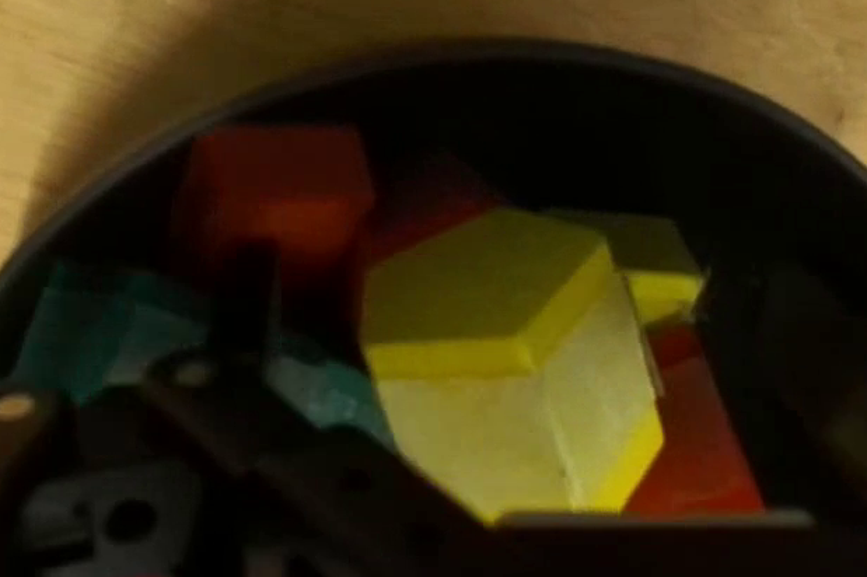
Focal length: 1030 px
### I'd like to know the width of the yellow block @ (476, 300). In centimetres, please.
Around 3.6 centimetres, I'd say.

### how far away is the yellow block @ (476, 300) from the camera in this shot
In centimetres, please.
It's roughly 15.1 centimetres from the lens.

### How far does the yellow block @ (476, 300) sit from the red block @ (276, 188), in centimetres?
I'd say 3.8 centimetres.

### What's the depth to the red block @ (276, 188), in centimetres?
I'd estimate 16.5 centimetres.

